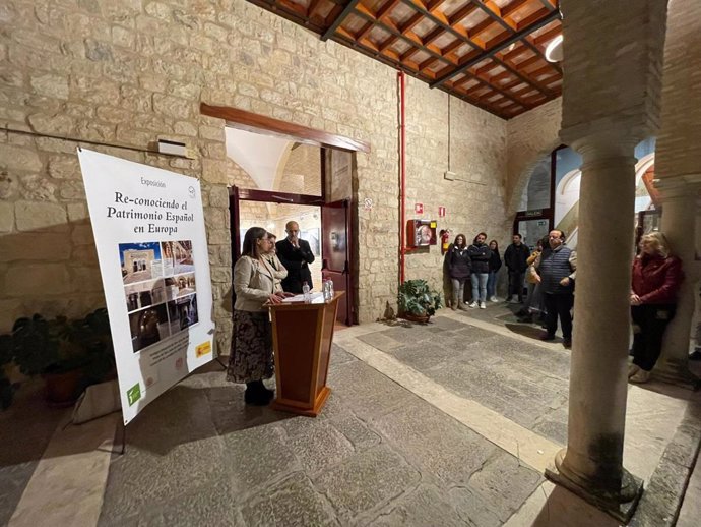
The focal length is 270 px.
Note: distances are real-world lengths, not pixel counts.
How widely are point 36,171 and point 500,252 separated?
26.4ft

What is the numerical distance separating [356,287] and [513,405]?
2.70m

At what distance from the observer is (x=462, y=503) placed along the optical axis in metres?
1.42

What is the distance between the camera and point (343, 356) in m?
3.30

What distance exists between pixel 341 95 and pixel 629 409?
4.92 meters

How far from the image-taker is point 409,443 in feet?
6.09

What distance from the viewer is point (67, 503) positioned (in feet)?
4.77

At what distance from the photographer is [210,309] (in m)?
2.63

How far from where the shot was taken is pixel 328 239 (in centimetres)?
506

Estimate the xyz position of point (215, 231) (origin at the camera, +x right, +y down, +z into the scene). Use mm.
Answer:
(-1621, -385, 3227)

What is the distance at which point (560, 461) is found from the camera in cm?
163

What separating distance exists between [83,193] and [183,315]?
167 centimetres

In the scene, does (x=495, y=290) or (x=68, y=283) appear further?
(x=495, y=290)

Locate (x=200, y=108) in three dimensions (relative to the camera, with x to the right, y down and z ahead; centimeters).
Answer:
(-175, -180, 312)

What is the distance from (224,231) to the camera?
3.28 meters

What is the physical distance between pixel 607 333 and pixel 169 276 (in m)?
2.93

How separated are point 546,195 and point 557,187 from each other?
0.90 ft

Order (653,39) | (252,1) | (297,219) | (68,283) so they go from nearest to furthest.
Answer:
(653,39), (68,283), (252,1), (297,219)

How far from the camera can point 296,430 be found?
1990 millimetres

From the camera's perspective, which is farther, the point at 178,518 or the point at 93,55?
the point at 93,55

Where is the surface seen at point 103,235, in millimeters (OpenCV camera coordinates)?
(-1519, -172, 1645)

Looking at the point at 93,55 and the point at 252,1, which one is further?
the point at 252,1

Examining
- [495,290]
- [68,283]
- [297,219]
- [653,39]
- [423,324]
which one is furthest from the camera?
[297,219]
